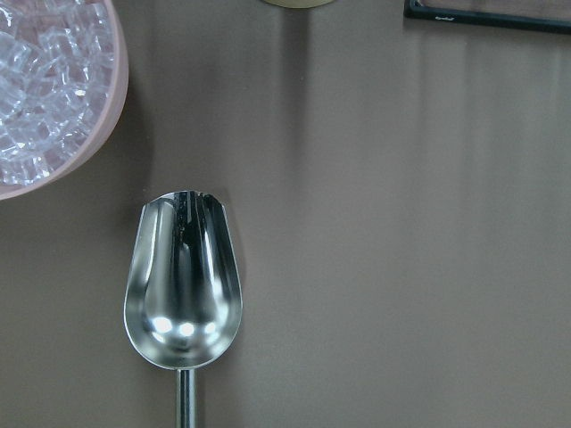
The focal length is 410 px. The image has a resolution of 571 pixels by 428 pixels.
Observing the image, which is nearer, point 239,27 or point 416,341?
point 239,27

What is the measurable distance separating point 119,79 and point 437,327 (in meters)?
0.343

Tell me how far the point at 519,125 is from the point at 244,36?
262 mm

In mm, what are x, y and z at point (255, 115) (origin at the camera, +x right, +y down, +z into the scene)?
(-28, -88, 371)

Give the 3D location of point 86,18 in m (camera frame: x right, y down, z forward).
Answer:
(-0.152, -0.147, 0.311)

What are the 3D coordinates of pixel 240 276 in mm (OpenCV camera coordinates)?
(-43, 60, 383)

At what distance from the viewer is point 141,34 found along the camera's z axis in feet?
1.192

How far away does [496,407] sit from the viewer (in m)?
0.396

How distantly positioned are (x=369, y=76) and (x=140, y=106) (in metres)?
0.207

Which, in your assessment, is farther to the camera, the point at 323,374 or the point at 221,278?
the point at 323,374

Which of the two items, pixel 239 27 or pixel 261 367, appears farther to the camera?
pixel 261 367

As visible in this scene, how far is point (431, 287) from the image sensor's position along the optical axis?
15.23 inches

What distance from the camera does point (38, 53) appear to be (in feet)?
1.038

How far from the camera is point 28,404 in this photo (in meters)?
0.383

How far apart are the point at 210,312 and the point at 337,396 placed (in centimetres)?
15.0

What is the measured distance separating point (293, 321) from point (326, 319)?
3.2 centimetres

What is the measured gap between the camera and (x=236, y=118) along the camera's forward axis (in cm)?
37.1

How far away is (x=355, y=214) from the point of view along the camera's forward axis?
0.380 metres

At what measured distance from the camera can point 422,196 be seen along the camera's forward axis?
380 millimetres

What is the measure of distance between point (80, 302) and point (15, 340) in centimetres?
7.0

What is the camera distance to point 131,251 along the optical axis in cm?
37.6
